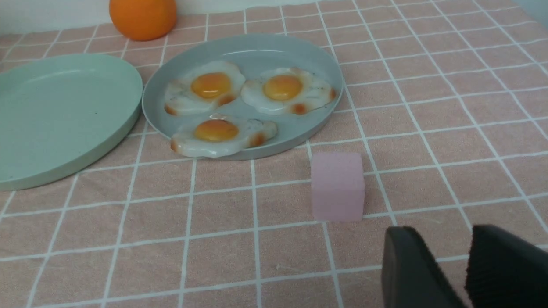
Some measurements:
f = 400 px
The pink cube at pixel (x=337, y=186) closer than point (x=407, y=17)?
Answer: Yes
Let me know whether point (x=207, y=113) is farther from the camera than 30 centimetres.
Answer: Yes
